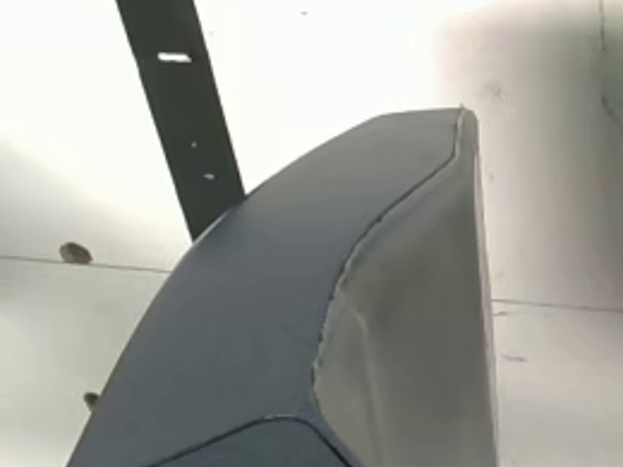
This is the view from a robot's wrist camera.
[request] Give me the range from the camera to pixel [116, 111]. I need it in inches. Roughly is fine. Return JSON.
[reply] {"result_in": 10}
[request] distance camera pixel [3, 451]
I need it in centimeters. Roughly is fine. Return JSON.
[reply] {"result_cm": 37}
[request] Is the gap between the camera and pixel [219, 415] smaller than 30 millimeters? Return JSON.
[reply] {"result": false}
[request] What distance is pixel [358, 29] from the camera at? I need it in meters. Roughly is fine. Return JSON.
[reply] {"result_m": 0.21}
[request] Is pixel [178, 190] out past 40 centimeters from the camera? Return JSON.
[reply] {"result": false}
